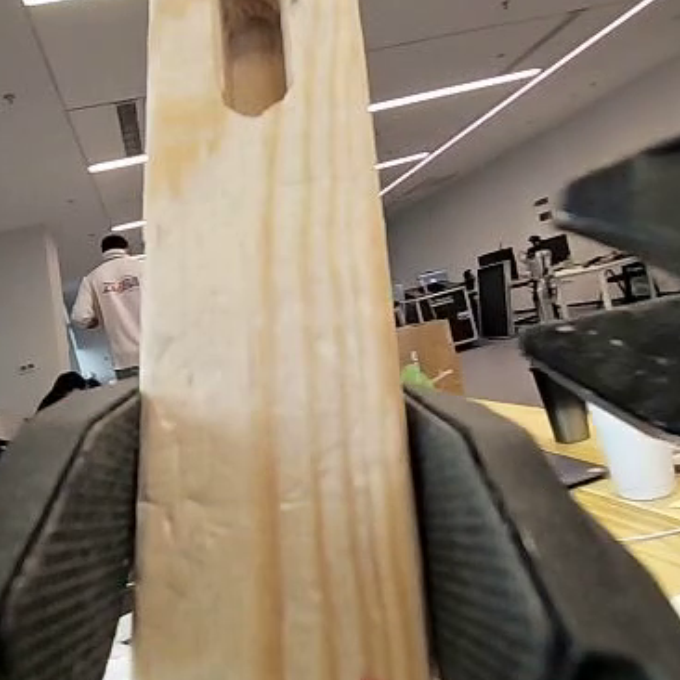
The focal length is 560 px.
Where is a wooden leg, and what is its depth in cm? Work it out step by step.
Location: (261, 294)
Endpoints: (142, 366), (398, 366)
Size in the image = 398 − 142 = 256 px
Physical size ≈ 3.7 cm
Depth = focal length × physical size / size in the image = 560 × 3.7 / 256 = 8.1 cm
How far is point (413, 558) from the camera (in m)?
0.073
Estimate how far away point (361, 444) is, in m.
0.076
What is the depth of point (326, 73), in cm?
8.8
